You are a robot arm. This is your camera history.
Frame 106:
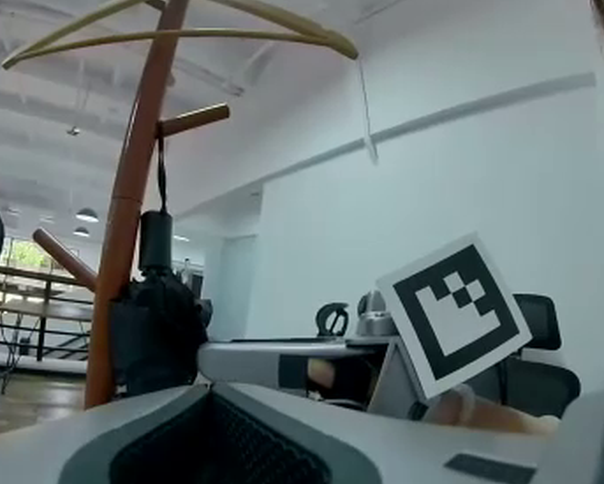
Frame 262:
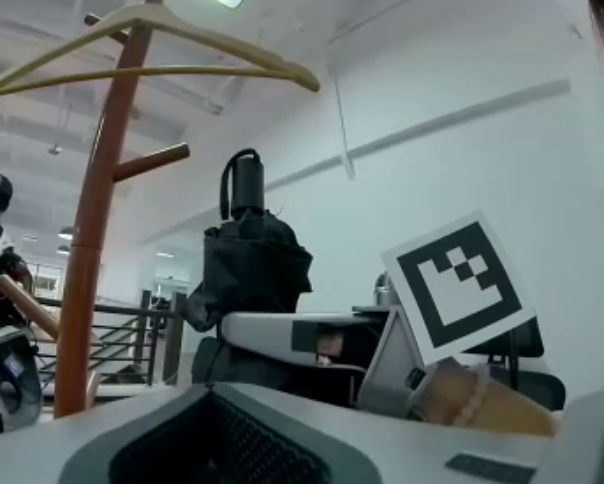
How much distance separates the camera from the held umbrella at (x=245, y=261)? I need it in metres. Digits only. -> 0.19
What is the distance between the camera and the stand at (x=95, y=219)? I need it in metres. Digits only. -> 0.20
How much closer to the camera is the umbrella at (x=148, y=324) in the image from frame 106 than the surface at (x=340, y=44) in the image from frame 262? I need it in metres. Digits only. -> 1.71
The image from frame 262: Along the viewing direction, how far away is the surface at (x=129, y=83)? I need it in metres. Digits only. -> 0.24
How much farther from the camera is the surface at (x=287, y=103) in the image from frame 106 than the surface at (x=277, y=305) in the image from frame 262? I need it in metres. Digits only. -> 2.04
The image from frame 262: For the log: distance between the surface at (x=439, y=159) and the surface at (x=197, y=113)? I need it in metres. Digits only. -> 2.76
